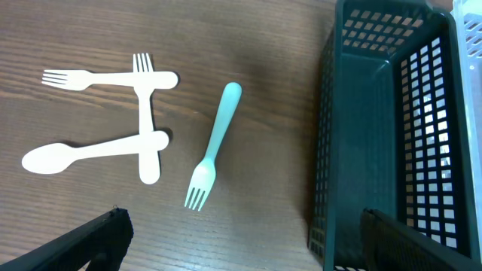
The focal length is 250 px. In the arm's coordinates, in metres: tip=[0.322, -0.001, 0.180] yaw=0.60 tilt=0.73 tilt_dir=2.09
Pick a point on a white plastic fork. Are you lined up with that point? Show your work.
White plastic fork: pixel (149, 165)
Going straight down, the gripper lands at: (229, 210)
Gap right in the picture ≈ -0.091 m
Gap up in the picture ≈ 0.049 m
Picture right, in the arm's axes = (cos(yaw), sin(yaw)) = (cos(0.60), sin(0.60)) = (0.825, 0.565)
Picture up, in the arm's axes = (-sin(yaw), cos(yaw)) = (-0.565, 0.825)
Move = gap right × picture right + gap up × picture up = -0.091 × (0.825, 0.565) + 0.049 × (-0.565, 0.825) = (-0.103, -0.011) m
Target = tip + move = (0.322, -0.001) + (-0.103, -0.011) = (0.219, -0.012) m
Distance to move = √((-0.103)² + (-0.011)²) = 0.104 m
Lined up (within 0.02 m)? 0.104 ≥ 0.02, so no
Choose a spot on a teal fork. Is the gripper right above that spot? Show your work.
Teal fork: pixel (203, 178)
Going straight down, the gripper lands at: (229, 210)
Gap right in the picture ≈ -0.030 m
Gap up in the picture ≈ 0.036 m
Picture right, in the arm's axes = (cos(yaw), sin(yaw)) = (cos(0.60), sin(0.60)) = (0.825, 0.565)
Picture up, in the arm's axes = (-sin(yaw), cos(yaw)) = (-0.565, 0.825)
Move = gap right × picture right + gap up × picture up = -0.030 × (0.825, 0.565) + 0.036 × (-0.565, 0.825) = (-0.045, 0.013) m
Target = tip + move = (0.322, -0.001) + (-0.045, 0.013) = (0.277, 0.012) m
Distance to move = √((-0.045)² + 0.013²) = 0.047 m
Lined up (within 0.02 m)? 0.047 ≥ 0.02, so no
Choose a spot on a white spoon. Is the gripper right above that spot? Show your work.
White spoon: pixel (50, 158)
Going straight down, the gripper lands at: (229, 210)
Gap right in the picture ≈ -0.200 m
Gap up in the picture ≈ 0.055 m
Picture right, in the arm's axes = (cos(yaw), sin(yaw)) = (cos(0.60), sin(0.60)) = (0.825, 0.565)
Picture up, in the arm's axes = (-sin(yaw), cos(yaw)) = (-0.565, 0.825)
Move = gap right × picture right + gap up × picture up = -0.200 × (0.825, 0.565) + 0.055 × (-0.565, 0.825) = (-0.196, -0.068) m
Target = tip + move = (0.322, -0.001) + (-0.196, -0.068) = (0.126, -0.069) m
Distance to move = √((-0.196)² + (-0.068)²) = 0.207 m
Lined up (within 0.02 m)? 0.207 ≥ 0.02, so no
